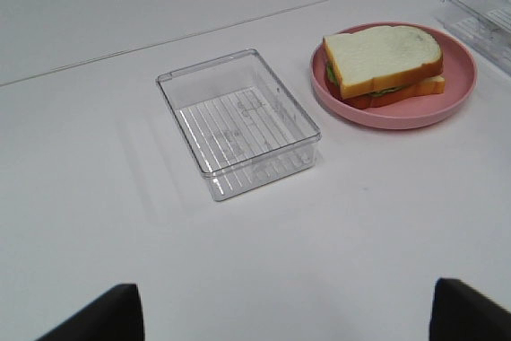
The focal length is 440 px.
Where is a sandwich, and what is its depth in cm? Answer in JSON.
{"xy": [379, 65], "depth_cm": 53.3}
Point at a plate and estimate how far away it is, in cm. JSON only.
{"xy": [421, 111], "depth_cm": 54.8}
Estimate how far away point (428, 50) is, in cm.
54.2
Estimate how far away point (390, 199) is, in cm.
46.5
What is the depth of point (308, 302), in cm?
39.1
